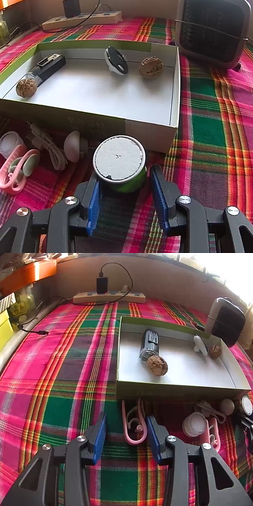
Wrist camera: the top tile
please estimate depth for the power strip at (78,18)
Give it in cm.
about 38.7 centimeters
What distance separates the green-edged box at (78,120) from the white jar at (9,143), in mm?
about 77 millimeters
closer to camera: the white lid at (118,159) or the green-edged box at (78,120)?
the white lid
